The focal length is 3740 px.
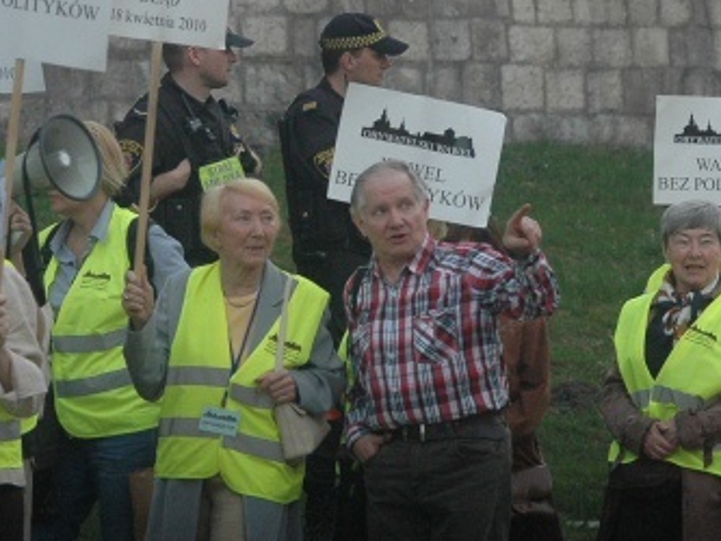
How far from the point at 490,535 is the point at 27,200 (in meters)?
1.74

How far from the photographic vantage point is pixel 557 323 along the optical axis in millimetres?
19518

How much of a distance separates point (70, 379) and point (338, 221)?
203cm

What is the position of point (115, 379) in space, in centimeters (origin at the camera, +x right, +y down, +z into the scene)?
(-79, 35, 1209)

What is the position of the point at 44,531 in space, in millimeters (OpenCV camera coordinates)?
(-1033, 852, 12250)

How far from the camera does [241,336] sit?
11.7m

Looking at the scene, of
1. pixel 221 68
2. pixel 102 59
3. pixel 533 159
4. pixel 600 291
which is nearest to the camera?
pixel 102 59

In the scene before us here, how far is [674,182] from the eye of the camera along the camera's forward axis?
1336 cm

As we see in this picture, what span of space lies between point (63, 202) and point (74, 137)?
0.45 m

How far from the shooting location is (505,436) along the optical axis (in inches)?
449

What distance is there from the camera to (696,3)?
29.2 m

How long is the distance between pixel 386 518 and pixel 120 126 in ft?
9.22

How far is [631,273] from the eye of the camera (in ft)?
69.6

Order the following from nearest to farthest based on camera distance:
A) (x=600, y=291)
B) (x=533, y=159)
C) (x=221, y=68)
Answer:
(x=221, y=68), (x=600, y=291), (x=533, y=159)

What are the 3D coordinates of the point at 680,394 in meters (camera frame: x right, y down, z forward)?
(1.03, 0.40, 12.03)

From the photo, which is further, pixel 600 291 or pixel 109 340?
pixel 600 291

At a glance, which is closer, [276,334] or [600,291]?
[276,334]

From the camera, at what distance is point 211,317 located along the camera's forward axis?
11.7 metres

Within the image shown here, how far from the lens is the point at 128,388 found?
477 inches

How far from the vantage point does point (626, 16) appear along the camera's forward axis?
28.8 m

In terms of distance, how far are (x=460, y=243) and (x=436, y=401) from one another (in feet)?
3.25

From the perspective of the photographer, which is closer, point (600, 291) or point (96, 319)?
point (96, 319)

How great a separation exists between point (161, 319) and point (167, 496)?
62 cm
